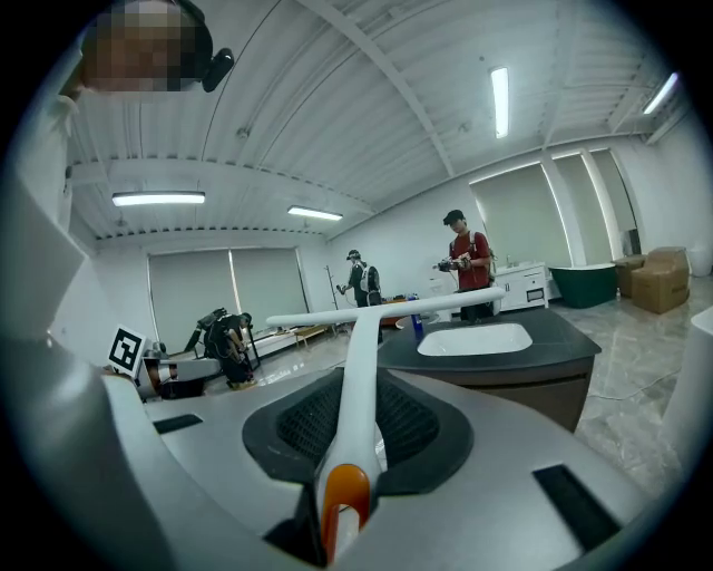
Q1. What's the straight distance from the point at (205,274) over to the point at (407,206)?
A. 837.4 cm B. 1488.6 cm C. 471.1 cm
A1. C. 471.1 cm

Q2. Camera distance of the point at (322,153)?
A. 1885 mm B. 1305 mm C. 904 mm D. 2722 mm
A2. A. 1885 mm

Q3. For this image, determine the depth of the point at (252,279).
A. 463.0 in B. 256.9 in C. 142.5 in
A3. C. 142.5 in

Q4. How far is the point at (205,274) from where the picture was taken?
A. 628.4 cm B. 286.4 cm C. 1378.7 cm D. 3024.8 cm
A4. B. 286.4 cm

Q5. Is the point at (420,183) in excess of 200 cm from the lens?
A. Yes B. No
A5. A. Yes

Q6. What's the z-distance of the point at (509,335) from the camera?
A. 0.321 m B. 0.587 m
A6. B. 0.587 m

